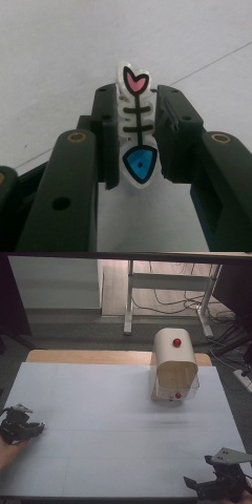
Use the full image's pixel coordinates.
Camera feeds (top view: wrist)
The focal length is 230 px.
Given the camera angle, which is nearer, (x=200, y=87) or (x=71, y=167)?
(x=71, y=167)

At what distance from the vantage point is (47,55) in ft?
0.40

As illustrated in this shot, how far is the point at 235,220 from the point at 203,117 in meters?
0.07

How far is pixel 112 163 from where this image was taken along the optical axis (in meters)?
0.09

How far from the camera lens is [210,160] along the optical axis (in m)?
0.07

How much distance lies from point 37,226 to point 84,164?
2.2 cm

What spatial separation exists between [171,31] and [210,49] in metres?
0.03

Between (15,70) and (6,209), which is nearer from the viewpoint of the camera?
(6,209)

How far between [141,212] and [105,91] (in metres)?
0.06

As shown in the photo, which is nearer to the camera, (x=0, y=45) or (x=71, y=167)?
(x=71, y=167)

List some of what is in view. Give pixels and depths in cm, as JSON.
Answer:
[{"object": "small flat fish-bone charm", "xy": [137, 128], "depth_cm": 10.4}]

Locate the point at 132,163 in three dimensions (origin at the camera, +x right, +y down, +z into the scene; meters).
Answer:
(0.003, 0.016, 0.101)

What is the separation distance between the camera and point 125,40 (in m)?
0.13

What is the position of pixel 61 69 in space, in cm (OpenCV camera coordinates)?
(-3.4, -3.0, 12.0)

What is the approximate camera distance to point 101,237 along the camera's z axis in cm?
10.6

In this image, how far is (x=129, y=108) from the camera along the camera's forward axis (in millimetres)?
104

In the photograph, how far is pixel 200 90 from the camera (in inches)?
5.01

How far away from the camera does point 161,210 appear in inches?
4.39
